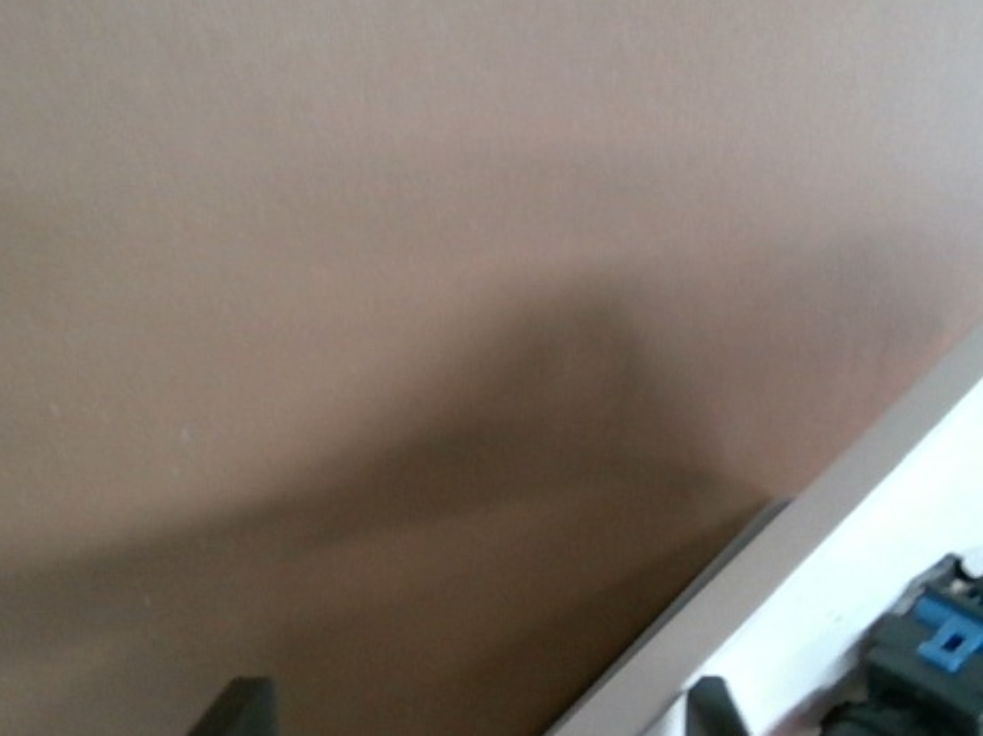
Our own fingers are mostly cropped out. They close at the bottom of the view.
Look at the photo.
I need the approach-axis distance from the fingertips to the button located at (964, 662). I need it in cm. Roughly 1.6 centimeters
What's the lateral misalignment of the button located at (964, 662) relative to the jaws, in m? Right 0.105 meters
